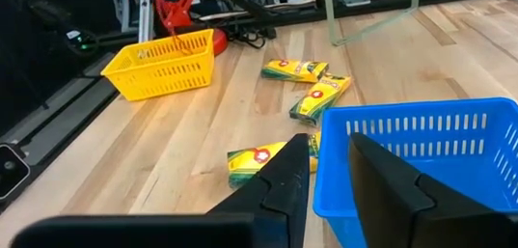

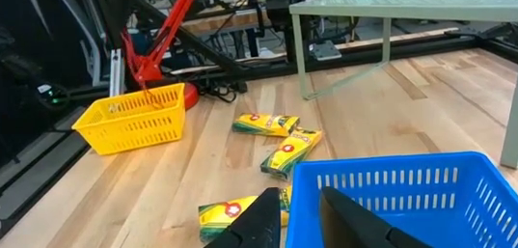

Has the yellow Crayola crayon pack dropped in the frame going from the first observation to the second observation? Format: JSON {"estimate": "yes"}
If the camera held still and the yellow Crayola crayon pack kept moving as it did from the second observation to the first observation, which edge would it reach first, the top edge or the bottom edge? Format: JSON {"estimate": "the top edge"}
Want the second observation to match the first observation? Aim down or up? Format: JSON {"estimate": "down"}
